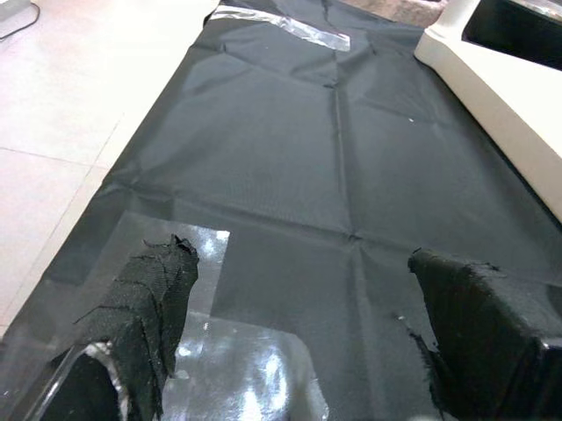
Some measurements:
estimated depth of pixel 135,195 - 0.200 metres
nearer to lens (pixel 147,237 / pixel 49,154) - pixel 147,237
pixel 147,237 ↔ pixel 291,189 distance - 0.097 metres
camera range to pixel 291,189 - 0.239 metres
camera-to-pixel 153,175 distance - 0.213 metres
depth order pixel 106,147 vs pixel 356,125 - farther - pixel 106,147
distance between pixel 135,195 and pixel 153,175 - 0.019 metres
